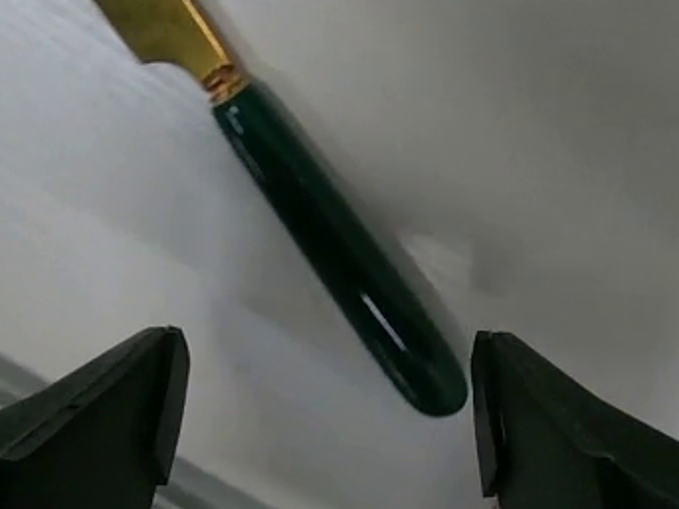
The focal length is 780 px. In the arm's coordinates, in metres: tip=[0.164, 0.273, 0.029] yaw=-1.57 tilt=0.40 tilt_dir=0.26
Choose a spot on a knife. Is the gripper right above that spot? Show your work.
Knife: pixel (335, 258)
Going straight down, the gripper lands at: (333, 316)
Error right in the picture ≈ 0.001 m
Error up in the picture ≈ 0.014 m
Picture right, in the arm's axes = (cos(yaw), sin(yaw)) = (cos(-1.57), sin(-1.57)) = (0.001, -1.000)
Picture up, in the arm's axes = (-sin(yaw), cos(yaw)) = (1.000, 0.001)
Move = error right * picture right + error up * picture up = 0.001 * (0.001, -1.000) + 0.014 * (1.000, 0.001) = (0.014, -0.001) m
Goal = tip + move = (0.164, 0.273) + (0.014, -0.001) = (0.178, 0.272) m
Distance to move = sqrt(0.014^2 + (-0.001)^2) = 0.014 m
Lined up (within 0.02 m)? 0.014 < 0.02, so yes
